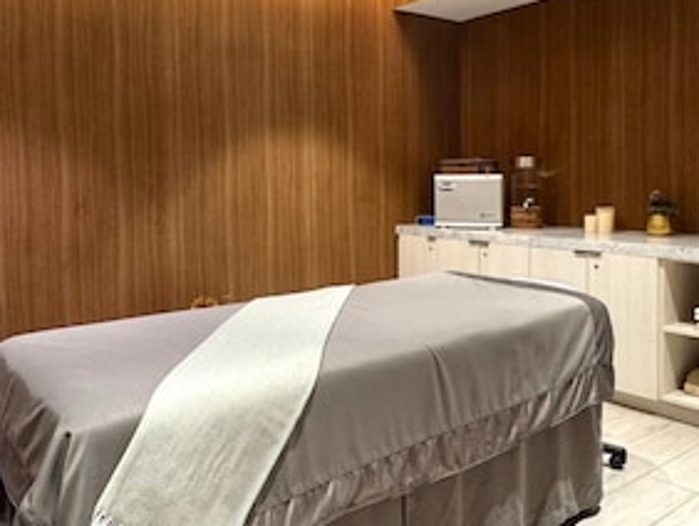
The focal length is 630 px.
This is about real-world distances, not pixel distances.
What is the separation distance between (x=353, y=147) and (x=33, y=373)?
119 inches

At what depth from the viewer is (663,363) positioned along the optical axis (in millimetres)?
3254

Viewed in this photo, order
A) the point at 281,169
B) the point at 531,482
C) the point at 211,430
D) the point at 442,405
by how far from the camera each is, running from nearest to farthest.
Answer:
1. the point at 211,430
2. the point at 442,405
3. the point at 531,482
4. the point at 281,169

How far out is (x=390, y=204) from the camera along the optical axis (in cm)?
450

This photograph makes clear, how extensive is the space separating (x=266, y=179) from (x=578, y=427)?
2.30m

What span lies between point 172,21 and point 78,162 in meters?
0.95

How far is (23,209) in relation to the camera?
301cm

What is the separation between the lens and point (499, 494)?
82.2 inches

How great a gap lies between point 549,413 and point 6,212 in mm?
2576

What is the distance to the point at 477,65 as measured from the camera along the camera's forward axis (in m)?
4.58

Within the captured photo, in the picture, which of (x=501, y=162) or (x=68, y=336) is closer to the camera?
(x=68, y=336)

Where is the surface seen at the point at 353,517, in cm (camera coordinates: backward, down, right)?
(-171, 65, 0)

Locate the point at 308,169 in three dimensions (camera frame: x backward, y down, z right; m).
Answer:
(-4.04, -0.63, -0.28)

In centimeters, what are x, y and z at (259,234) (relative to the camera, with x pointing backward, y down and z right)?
(-387, -20, -57)

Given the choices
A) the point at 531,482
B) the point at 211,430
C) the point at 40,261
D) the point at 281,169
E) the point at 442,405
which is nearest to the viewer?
the point at 211,430

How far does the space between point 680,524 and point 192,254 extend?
2619 millimetres

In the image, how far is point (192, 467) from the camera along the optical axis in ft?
4.34

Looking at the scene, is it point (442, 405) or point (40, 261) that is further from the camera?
point (40, 261)

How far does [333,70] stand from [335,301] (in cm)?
234

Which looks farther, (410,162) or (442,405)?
(410,162)

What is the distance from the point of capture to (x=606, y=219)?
3.71 metres

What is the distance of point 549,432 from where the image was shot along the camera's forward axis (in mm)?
2238

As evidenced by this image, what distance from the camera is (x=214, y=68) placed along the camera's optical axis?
11.6 feet
